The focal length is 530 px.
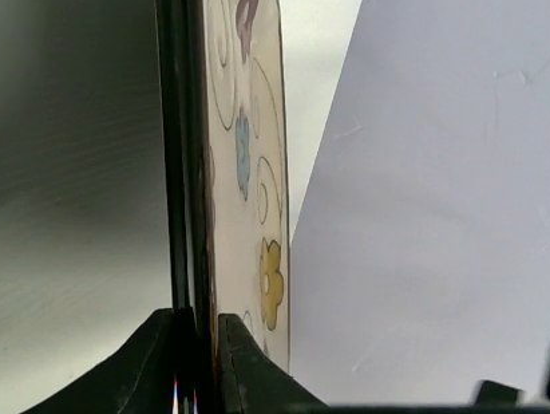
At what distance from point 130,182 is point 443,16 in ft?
1.19

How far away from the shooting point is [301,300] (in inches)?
24.51

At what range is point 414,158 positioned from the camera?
1.723 ft

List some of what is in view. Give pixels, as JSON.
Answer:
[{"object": "plate", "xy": [245, 131]}]

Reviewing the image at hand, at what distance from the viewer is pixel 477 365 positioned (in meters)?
0.56

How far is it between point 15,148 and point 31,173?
1.2 centimetres

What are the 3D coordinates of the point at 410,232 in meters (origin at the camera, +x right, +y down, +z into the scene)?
(0.136, 0.027, 0.548)

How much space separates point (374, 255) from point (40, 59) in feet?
1.52

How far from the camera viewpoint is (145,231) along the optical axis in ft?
0.81

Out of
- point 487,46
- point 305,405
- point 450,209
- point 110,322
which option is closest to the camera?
point 305,405

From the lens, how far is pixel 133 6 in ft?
0.60

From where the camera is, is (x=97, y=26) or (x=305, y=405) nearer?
(x=305, y=405)

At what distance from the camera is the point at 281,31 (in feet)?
0.95

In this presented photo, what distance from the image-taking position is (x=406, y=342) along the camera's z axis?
585mm

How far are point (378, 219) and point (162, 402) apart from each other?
46.9cm

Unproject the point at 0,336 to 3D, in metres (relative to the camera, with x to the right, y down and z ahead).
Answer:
(-0.099, 0.046, 0.175)

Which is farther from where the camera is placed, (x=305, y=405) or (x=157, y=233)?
(x=157, y=233)

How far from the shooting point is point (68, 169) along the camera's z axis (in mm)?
180
